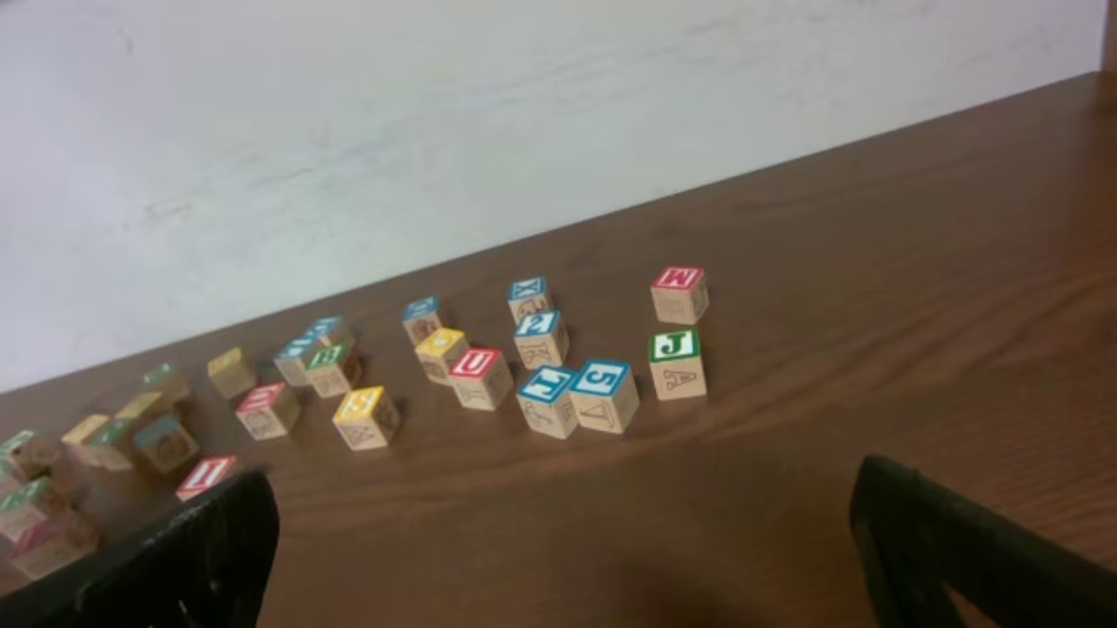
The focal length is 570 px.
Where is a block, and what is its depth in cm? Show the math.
Location: (681, 297)
Opposite edges: (653, 295), (707, 295)
Size in pixels = 707 - 653 = 54 px
True size ≈ 3.9 cm
Distance from the camera = focal length · true size / size in pixels = 570 · 3.9 / 54 = 41.2 cm
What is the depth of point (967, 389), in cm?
29.4
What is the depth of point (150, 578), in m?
0.07
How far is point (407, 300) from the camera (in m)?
0.58
